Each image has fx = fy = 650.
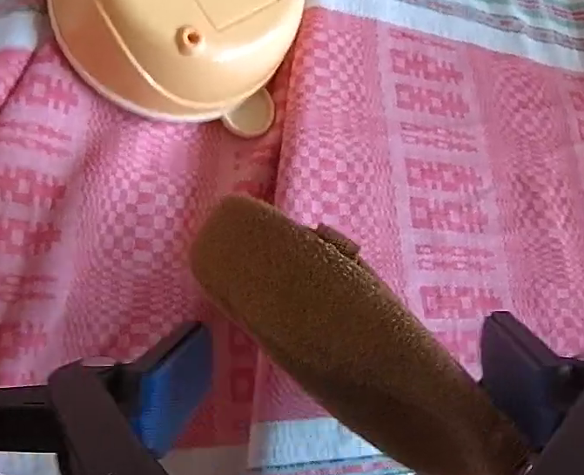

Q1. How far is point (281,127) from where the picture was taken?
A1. 27 cm

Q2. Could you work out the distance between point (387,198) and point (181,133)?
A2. 9 cm

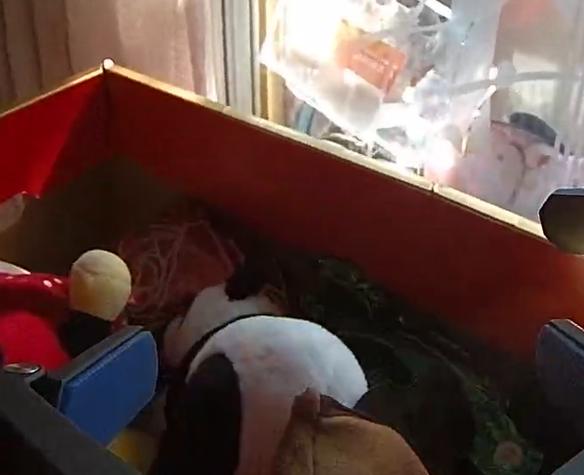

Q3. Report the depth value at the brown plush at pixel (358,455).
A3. 23 cm

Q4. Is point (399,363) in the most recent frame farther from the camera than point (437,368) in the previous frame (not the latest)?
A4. yes

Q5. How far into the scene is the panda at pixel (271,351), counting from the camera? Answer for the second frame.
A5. 25 cm

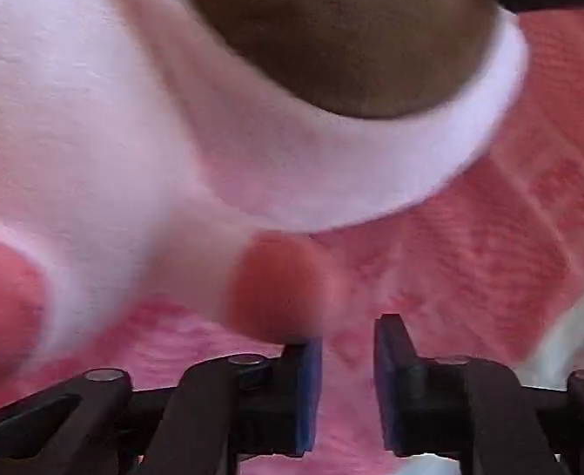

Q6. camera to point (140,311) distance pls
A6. 20 cm

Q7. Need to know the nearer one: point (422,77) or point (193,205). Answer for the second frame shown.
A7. point (193,205)

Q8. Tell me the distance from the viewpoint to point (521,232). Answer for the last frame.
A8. 25 cm

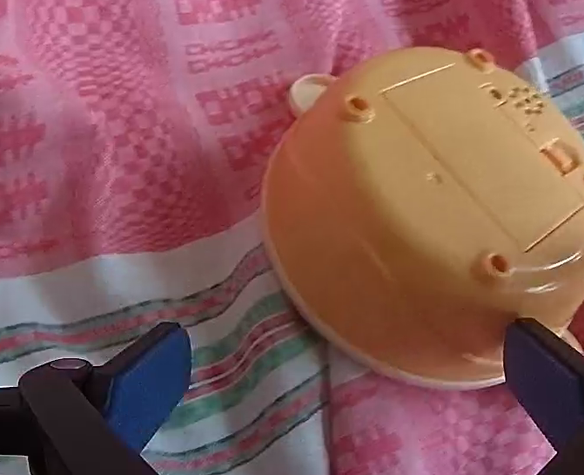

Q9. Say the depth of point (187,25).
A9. 21 cm

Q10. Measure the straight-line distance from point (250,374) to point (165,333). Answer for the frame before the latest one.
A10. 10 cm

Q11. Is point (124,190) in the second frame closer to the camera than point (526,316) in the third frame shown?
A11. no

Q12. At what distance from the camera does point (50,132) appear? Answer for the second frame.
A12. 42 cm

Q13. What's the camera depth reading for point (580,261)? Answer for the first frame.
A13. 29 cm

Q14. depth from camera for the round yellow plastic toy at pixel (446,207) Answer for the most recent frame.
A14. 15 cm

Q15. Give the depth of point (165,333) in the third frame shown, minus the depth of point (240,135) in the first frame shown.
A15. -7 cm

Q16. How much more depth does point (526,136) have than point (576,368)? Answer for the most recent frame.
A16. 7 cm

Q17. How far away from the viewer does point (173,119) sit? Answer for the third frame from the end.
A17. 42 cm

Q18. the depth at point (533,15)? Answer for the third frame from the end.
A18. 62 cm

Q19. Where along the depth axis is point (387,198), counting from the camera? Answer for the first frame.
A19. 26 cm

